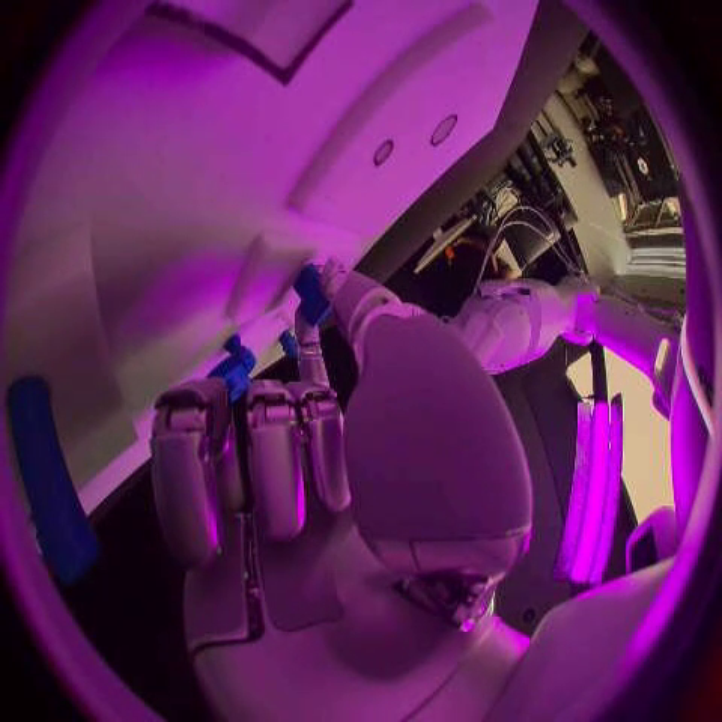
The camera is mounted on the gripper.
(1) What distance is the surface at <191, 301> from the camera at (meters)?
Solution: 0.073 meters
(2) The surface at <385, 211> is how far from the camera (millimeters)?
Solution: 150 millimeters
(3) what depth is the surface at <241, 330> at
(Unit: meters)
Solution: 0.141 meters
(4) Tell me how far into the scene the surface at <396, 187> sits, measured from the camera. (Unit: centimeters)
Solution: 12.3 centimeters
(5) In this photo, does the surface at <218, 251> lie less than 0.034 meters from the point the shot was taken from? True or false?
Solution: false
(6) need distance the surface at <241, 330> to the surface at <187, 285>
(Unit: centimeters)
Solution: 7.9 centimeters
